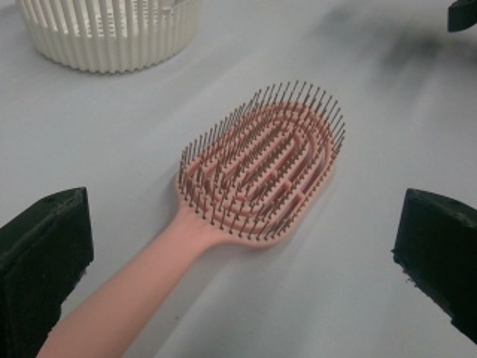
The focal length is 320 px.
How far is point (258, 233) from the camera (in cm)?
16.4
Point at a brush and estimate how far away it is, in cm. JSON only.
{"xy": [257, 166], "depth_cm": 19.7}
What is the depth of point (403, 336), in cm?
16.0
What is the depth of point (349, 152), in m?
0.232
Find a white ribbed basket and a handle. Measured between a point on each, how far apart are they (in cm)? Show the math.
White ribbed basket: at (139, 32), depth ≈ 22.6 cm
Handle: at (94, 333), depth ≈ 11.9 cm
Offset across the image ≈ 16.0 cm
Depth offset = 22.6 − 11.9 = 10.7 cm
Straight-line distance = √(offset across the image² + depth offset²) = √(16.0² + 10.7²) = 19.2 cm
